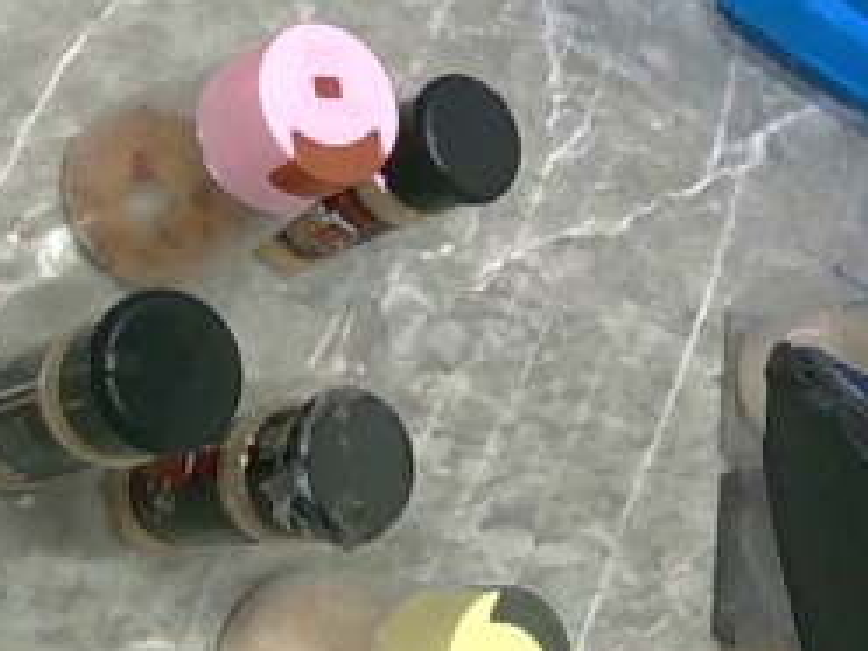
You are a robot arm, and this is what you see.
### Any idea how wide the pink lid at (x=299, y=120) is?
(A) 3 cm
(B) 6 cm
B

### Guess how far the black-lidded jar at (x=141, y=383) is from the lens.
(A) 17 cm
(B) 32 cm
B

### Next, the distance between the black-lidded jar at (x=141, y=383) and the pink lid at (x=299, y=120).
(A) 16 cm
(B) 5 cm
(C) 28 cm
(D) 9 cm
D

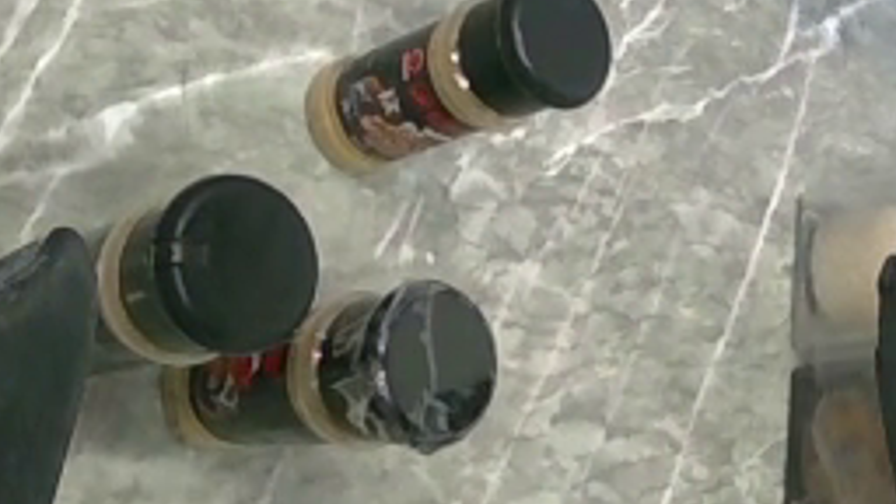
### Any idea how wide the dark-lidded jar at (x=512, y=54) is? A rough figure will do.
3 cm

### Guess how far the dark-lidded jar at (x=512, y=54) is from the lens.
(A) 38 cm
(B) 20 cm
A

